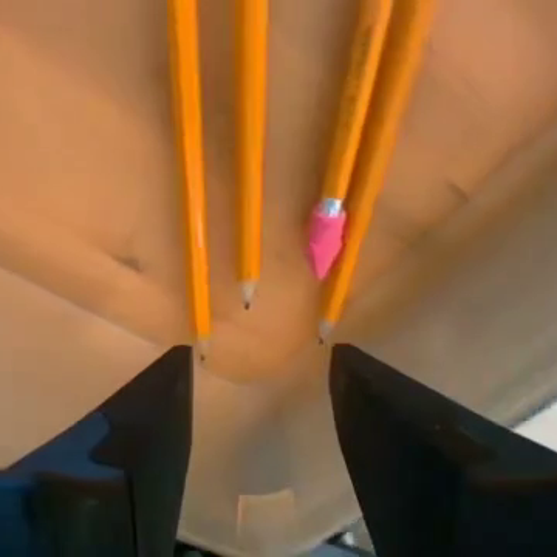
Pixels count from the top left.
**Question:** What left-right shift would put the TCP in line with the pencil at (384, 141), in mm?
**Answer:** right: 37 mm

**Question:** how far away is the pencil at (384, 141) from the camera in this shot
Measure in mm.
**Answer:** 146 mm

